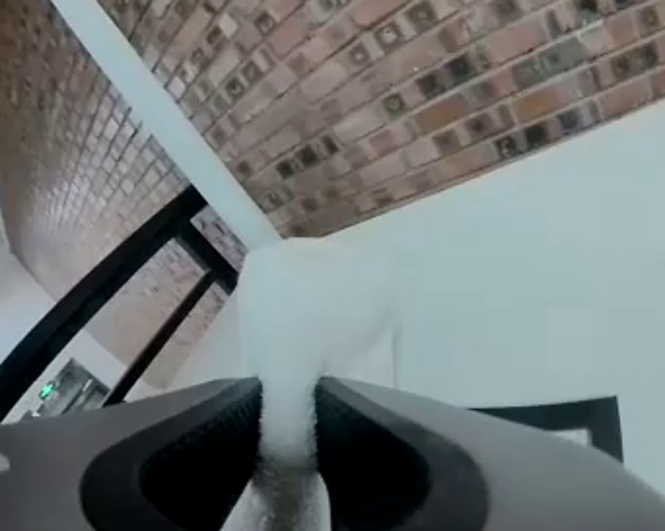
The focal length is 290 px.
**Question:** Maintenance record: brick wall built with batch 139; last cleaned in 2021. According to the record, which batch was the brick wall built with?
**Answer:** Batch 139

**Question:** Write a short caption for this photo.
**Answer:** Gripper holding something soft and white indoors

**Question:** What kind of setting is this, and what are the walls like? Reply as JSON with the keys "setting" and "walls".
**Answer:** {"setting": "indoors", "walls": "brick and plain white"}

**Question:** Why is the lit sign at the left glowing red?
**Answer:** It isn't red; it glows green.

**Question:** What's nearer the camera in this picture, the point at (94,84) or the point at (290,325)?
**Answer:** The point at (290,325)

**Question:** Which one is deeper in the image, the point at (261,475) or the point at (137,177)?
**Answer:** The point at (137,177)

